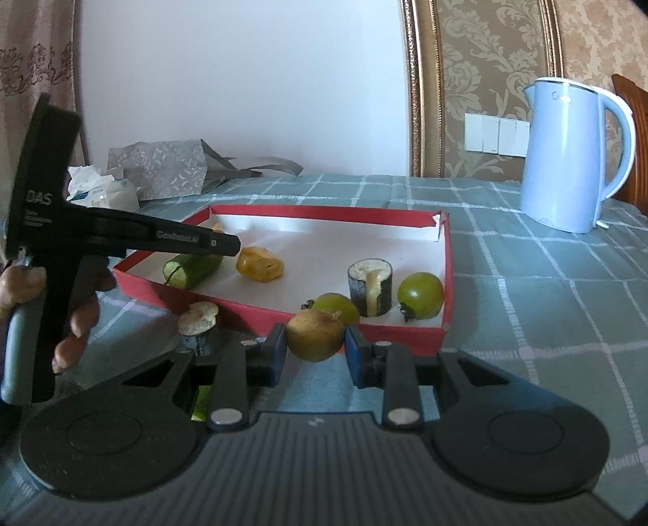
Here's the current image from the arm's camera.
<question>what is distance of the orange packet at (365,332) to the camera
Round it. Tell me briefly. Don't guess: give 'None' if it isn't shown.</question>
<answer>None</answer>
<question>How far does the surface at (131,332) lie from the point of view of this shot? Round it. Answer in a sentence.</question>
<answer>In this image, the depth of the surface at (131,332) is roughly 23 centimetres.</answer>
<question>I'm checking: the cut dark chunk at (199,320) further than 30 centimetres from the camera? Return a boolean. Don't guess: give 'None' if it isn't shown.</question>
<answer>false</answer>
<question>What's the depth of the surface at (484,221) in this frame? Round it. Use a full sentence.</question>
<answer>The camera's distance to the surface at (484,221) comes out to 38 centimetres.</answer>
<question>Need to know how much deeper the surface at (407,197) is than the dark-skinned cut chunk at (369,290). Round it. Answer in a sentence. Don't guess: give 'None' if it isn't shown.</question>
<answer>In this image, the surface at (407,197) is behind the dark-skinned cut chunk at (369,290) by roughly 26 centimetres.</answer>
